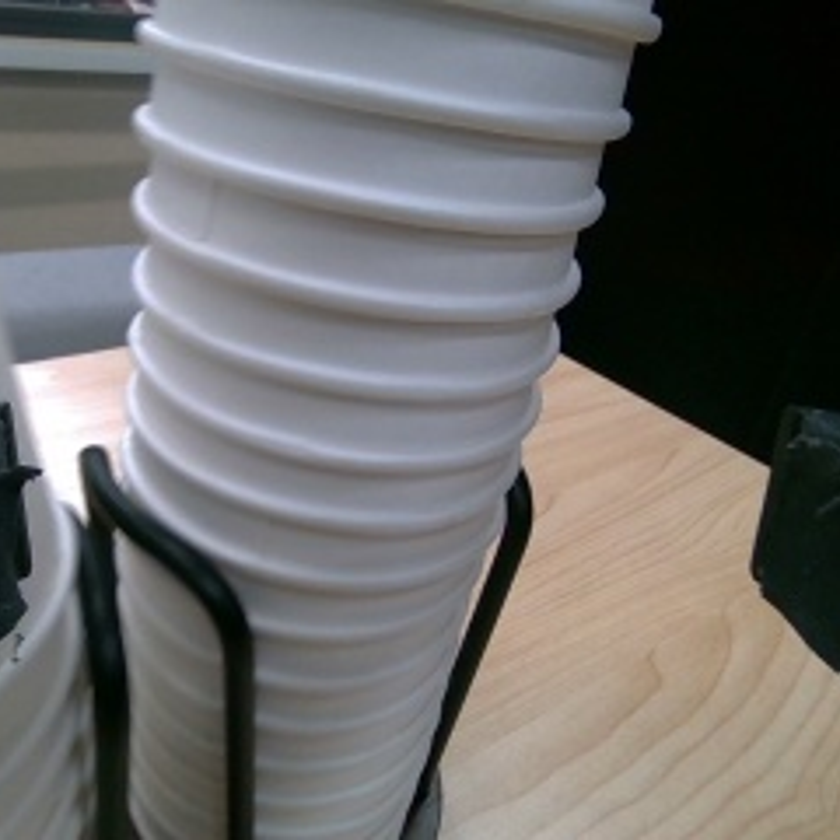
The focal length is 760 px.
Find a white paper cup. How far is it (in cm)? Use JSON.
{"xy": [341, 260], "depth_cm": 11.5}
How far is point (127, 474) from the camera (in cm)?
15.9
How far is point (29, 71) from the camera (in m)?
1.386
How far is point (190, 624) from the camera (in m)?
0.155
